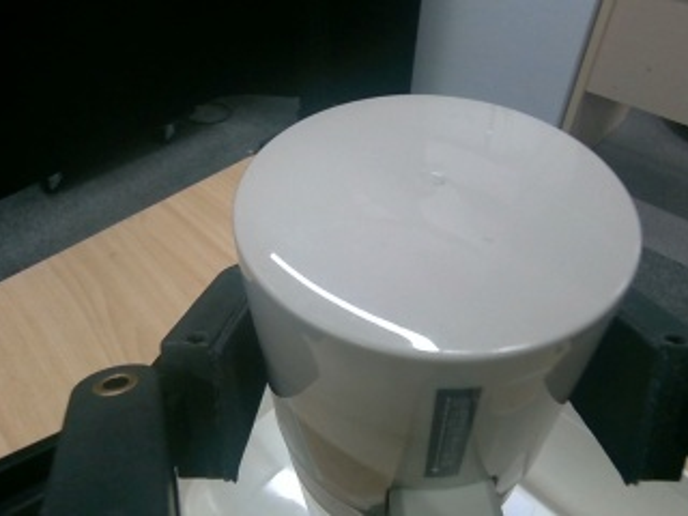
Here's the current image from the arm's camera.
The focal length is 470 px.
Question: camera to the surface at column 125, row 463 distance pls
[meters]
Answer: 0.053 meters

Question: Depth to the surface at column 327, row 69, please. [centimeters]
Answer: 149.8 centimeters

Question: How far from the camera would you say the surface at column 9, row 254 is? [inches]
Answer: 53.1 inches

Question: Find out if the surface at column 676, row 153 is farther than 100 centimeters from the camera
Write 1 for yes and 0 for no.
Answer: 1

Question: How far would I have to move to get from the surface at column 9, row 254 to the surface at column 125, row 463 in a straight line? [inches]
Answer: 62.3 inches

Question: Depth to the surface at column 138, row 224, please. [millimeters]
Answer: 474 millimeters

